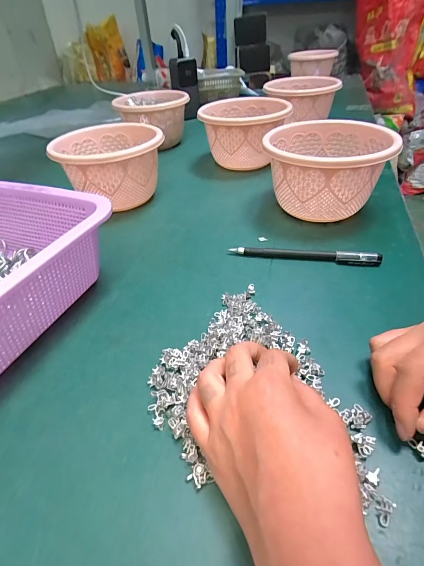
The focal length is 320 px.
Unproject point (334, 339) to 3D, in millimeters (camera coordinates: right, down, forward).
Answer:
(99, 45, 254)

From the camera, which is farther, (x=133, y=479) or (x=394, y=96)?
(x=394, y=96)

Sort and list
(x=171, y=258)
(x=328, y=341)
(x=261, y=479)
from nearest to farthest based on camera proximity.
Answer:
(x=261, y=479), (x=328, y=341), (x=171, y=258)

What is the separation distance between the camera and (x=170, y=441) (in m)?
0.201

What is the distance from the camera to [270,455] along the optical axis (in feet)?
0.459

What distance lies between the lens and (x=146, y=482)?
0.184 metres

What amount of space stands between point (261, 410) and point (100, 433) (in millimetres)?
118

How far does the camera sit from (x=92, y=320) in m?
0.287

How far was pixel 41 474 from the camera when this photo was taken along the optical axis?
0.189 metres

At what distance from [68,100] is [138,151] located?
1.227m

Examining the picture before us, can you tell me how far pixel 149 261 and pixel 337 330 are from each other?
8.10 inches

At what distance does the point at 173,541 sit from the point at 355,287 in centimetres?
24.1

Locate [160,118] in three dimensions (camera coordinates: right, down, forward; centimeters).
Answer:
(-9.6, -30.8, 59.0)

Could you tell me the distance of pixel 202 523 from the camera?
0.167m

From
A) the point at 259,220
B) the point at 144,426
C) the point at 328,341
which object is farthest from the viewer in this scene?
the point at 259,220

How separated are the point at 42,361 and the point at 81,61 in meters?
2.301

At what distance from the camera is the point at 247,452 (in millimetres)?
148

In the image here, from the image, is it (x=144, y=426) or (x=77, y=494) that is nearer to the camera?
(x=77, y=494)

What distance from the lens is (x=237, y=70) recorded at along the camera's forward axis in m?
0.869

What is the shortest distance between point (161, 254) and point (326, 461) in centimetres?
26.9

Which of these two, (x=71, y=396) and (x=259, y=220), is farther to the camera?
(x=259, y=220)

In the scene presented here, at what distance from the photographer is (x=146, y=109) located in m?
0.576

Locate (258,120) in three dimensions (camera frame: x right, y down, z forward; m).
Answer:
(0.066, -0.230, 0.450)
